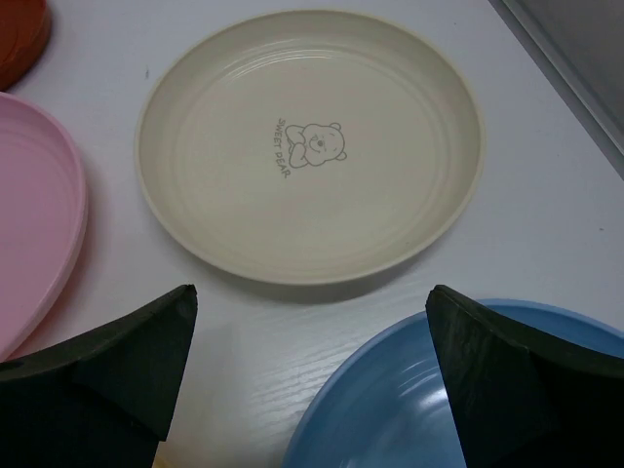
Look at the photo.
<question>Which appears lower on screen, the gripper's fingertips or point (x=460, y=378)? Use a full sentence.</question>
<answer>Point (x=460, y=378) is lower in the frame.</answer>
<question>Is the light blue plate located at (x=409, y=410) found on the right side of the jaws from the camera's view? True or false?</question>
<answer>true</answer>
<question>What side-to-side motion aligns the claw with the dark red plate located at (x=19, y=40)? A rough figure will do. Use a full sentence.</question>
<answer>Seen from the wrist camera, the dark red plate located at (x=19, y=40) is offset from the fingertips by 21 cm to the left.</answer>
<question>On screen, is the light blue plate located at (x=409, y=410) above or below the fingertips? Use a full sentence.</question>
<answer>In the picture, the light blue plate located at (x=409, y=410) is below the fingertips.</answer>
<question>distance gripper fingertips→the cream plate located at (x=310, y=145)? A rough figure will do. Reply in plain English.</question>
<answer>Straight-line range from the fingertips to the cream plate located at (x=310, y=145): 12 cm.</answer>
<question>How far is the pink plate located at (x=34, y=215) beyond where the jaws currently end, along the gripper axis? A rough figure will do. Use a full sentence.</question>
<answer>Moving straight along its axis, the tool tip reaches the level of the pink plate located at (x=34, y=215) after 8 cm.</answer>
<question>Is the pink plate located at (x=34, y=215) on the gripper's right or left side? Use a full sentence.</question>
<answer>To reach the pink plate located at (x=34, y=215), the hand has to go left.</answer>
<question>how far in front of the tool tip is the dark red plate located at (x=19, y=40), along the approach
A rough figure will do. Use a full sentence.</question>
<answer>Looking down the gripper's axis, the fingertips are behind the dark red plate located at (x=19, y=40) by 21 cm.</answer>
